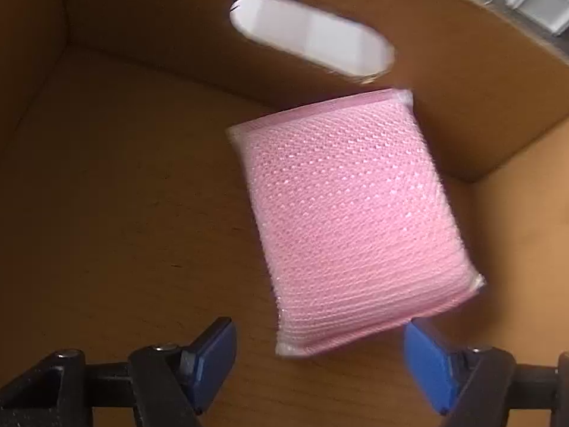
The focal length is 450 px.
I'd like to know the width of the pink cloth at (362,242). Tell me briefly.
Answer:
Somewhere near 8.6 cm.
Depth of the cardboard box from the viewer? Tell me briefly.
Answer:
Around 20.4 cm.
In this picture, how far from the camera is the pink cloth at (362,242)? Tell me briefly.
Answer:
Roughly 19.1 cm.
